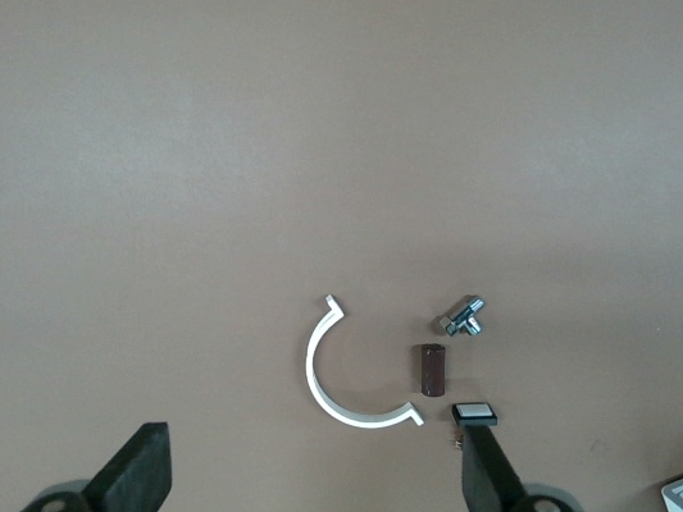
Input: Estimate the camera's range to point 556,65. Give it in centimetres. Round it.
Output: 60
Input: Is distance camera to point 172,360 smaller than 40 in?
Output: yes
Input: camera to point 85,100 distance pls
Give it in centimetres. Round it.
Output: 58
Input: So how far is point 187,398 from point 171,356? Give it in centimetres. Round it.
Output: 6
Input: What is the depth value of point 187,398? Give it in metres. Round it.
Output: 0.63
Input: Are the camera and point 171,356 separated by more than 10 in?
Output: yes
